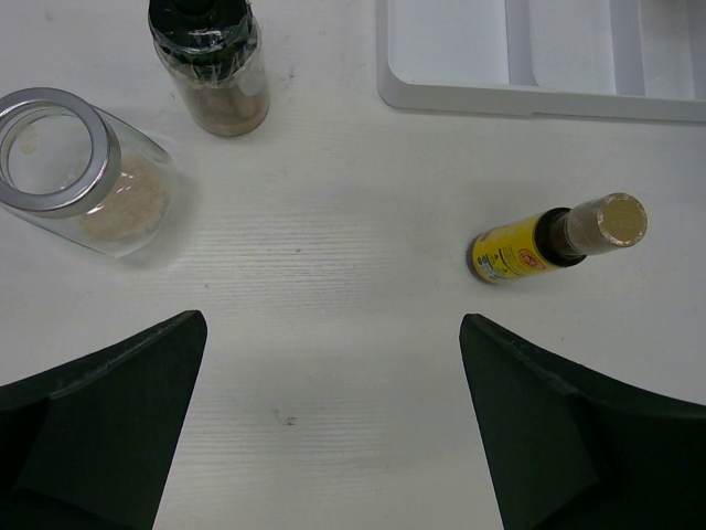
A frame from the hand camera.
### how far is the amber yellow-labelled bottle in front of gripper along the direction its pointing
Around 8.6 centimeters to go.

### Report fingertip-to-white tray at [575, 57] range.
That's about 37.4 centimeters.

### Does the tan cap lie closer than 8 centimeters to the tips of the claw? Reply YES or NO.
NO

